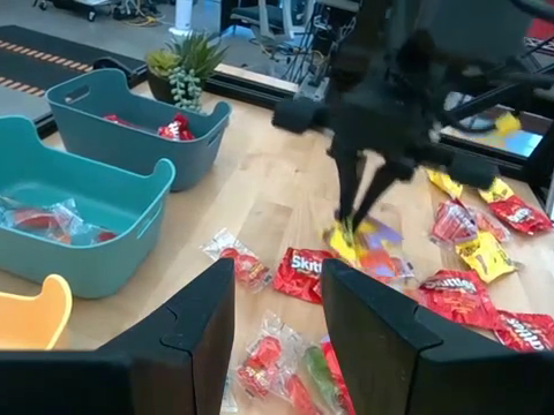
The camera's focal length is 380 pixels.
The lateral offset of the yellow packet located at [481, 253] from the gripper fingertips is 10.4 inches right.
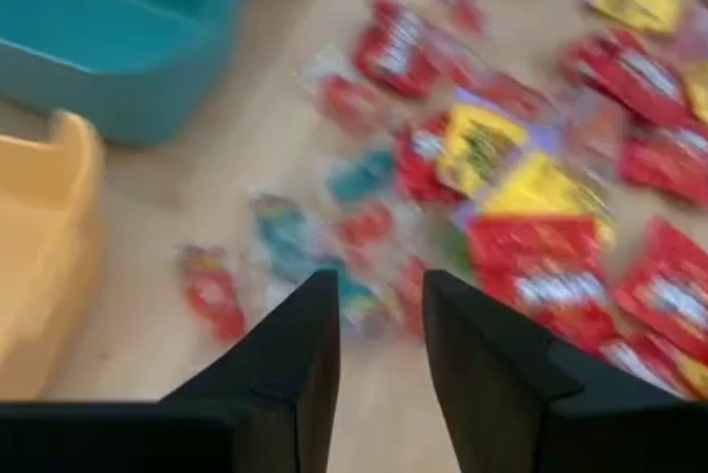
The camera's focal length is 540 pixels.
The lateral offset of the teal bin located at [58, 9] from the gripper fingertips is 7.8 inches left.
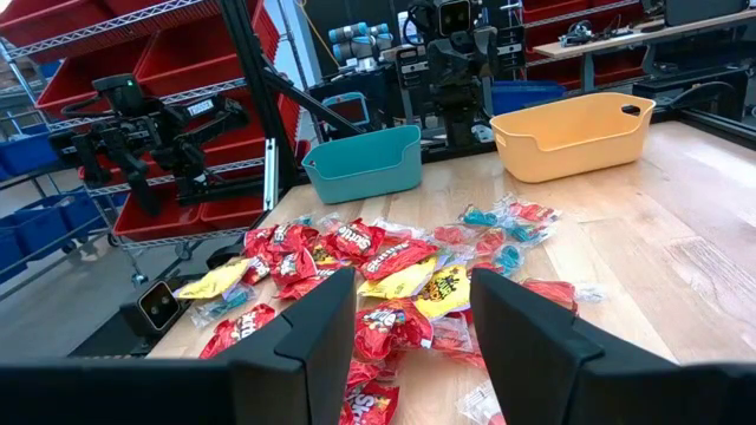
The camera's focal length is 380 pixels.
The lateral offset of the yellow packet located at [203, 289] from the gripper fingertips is 8.5 inches left.
